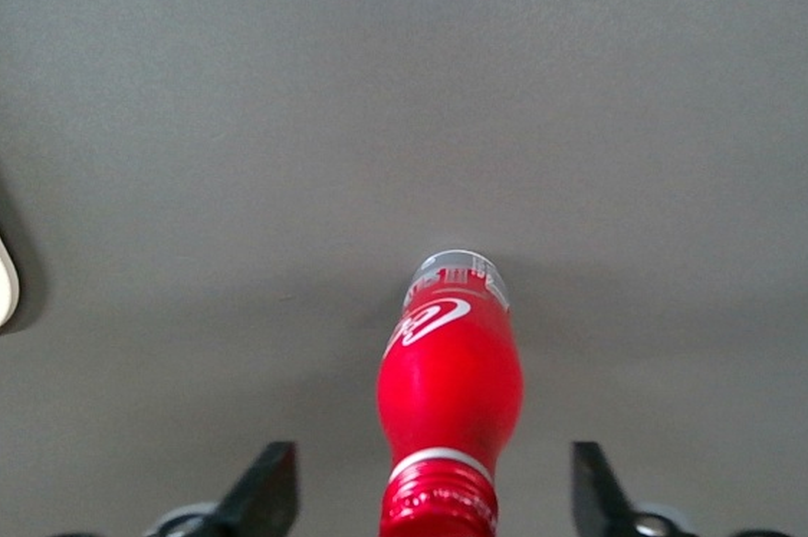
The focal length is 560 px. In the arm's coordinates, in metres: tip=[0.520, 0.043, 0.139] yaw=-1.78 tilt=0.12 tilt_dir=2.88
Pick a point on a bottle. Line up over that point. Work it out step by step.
Bottle: pixel (449, 382)
Going straight down, the gripper lands at: (427, 459)
Offset right in the image ≈ 0.007 m
Offset up in the image ≈ 0.021 m
Image right, in the arm's axes = (cos(yaw), sin(yaw)) = (cos(-1.78), sin(-1.78)) = (-0.208, -0.978)
Image up, in the arm's axes = (-sin(yaw), cos(yaw)) = (0.978, -0.208)
Move = offset right * image right + offset up * image up = 0.007 * (-0.208, -0.978) + 0.021 * (0.978, -0.208) = (0.019, -0.011) m
Target = tip + move = (0.520, 0.043) + (0.019, -0.011) = (0.539, 0.032) m
Distance to move = sqrt(0.019^2 + (-0.011)^2) = 0.022 m
Lined up before the move (within 0.02 m)? 0.022 >= 0.02, so no
